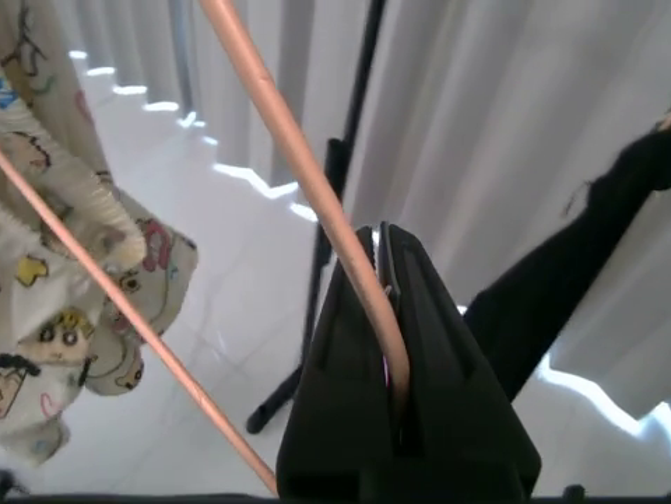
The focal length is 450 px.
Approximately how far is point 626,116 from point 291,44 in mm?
827

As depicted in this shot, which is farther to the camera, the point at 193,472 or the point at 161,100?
the point at 161,100

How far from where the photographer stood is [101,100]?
6.126ft

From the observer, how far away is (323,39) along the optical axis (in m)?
1.146

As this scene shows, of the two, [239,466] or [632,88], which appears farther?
[239,466]

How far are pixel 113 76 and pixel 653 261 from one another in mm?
2056

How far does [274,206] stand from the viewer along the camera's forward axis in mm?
1596

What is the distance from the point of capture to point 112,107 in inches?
72.80

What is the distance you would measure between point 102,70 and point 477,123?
66.61 inches

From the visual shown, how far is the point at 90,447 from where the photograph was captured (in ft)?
3.438

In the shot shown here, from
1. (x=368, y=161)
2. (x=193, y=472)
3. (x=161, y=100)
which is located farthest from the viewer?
(x=161, y=100)

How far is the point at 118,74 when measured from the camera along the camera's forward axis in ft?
6.258

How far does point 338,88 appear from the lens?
47.57 inches

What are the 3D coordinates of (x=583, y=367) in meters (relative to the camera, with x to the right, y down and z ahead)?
(0.707, 0.328, 1.264)

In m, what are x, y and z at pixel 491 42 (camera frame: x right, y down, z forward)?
(0.330, -0.442, 0.941)

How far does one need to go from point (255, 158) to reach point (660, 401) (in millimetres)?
1410

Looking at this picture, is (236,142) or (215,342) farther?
(236,142)

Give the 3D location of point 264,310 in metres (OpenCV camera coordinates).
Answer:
(-0.209, 0.172, 1.347)

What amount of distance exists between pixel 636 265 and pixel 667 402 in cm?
43.7

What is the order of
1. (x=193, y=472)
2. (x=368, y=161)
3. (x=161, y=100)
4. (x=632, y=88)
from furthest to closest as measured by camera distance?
(x=161, y=100), (x=368, y=161), (x=193, y=472), (x=632, y=88)

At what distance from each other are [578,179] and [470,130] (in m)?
0.268

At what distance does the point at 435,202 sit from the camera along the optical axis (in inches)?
49.56

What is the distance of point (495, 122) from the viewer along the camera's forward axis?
103.0cm
